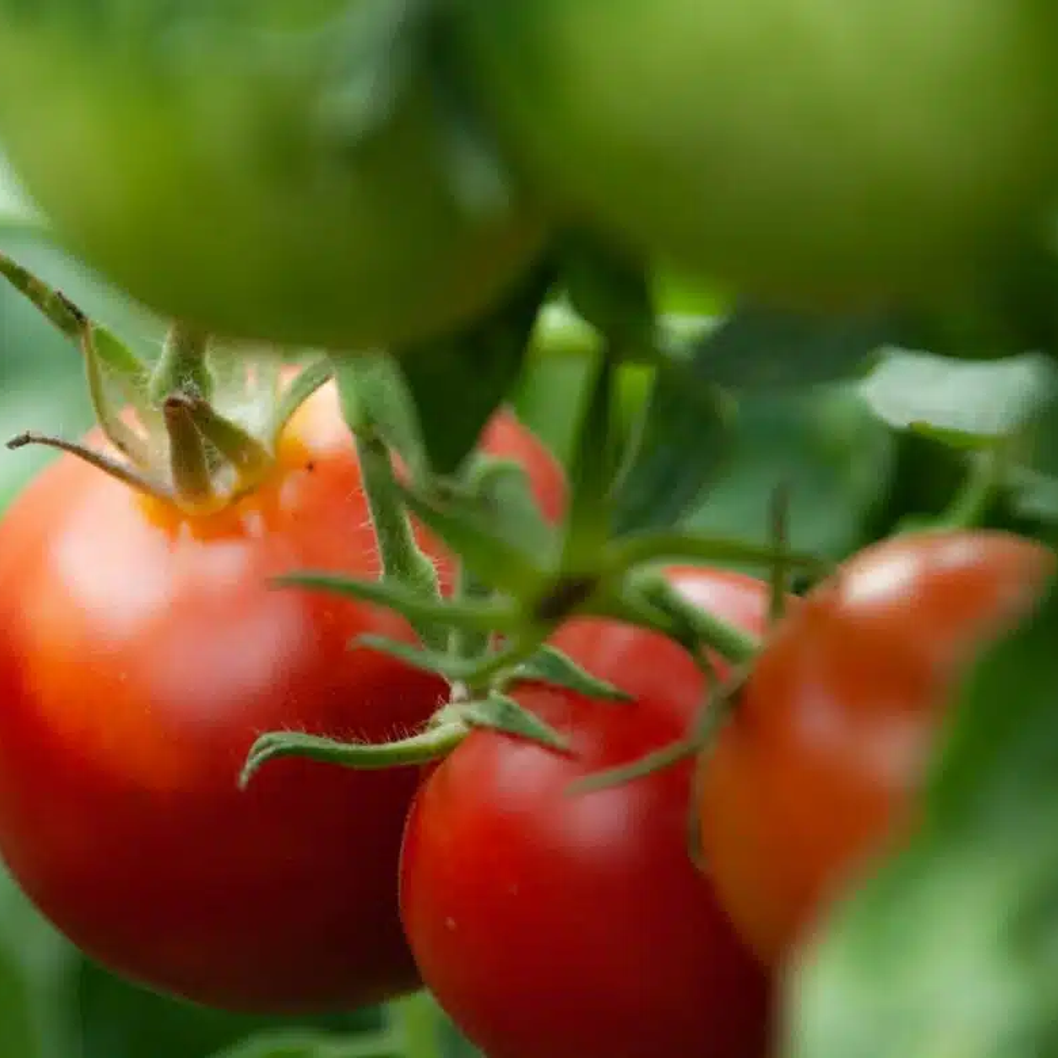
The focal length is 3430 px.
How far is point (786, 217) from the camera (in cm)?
26.3
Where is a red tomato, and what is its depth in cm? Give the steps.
Position in the image: (177, 720)
Edge pixels: (95, 440), (243, 1005)
Span in the image = sqrt((243 - 95)^2 + (1005 - 440)^2) = 584 px
Real span ≈ 6.9 cm
Depth = focal length * real span / span in the image = 3430 * 6.9 / 584 = 40.5 cm
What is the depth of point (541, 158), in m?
0.27
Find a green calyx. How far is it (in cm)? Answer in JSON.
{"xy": [167, 404], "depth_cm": 39.6}
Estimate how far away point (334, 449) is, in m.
0.41
